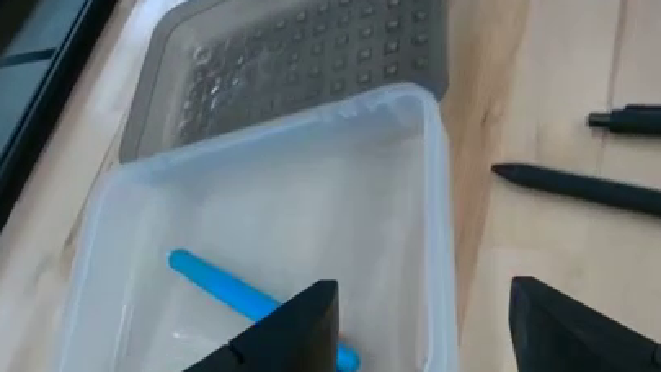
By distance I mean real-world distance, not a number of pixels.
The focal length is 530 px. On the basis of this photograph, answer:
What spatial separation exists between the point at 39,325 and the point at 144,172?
0.472ft

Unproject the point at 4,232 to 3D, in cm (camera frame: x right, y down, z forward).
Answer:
(-26.4, 3.8, 45.1)

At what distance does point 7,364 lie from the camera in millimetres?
369

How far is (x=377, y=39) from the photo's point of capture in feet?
1.016

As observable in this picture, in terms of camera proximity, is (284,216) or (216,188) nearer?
(284,216)

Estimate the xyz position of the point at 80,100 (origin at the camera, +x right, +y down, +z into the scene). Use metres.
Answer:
(-0.215, -0.073, 0.481)

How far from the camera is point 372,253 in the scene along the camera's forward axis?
0.820ft

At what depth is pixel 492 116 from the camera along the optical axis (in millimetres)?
248

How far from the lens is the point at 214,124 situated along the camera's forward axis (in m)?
0.355

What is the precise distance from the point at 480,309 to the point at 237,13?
10.75 inches

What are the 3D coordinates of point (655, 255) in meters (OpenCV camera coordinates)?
(0.120, 0.025, 0.183)

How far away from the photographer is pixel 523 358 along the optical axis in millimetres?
93

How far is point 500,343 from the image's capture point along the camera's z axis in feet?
0.657

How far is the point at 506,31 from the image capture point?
265 mm

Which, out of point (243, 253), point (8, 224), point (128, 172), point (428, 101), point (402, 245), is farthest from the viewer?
point (8, 224)

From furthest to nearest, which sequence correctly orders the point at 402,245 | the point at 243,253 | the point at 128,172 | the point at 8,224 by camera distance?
the point at 8,224 → the point at 128,172 → the point at 243,253 → the point at 402,245

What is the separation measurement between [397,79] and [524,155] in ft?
0.286

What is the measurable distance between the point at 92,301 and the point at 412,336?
208mm

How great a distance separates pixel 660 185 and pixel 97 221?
0.295 meters

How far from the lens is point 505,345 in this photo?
19.9 cm

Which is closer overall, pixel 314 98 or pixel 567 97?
pixel 567 97

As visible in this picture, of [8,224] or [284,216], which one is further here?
[8,224]

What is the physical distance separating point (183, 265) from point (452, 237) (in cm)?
15.2
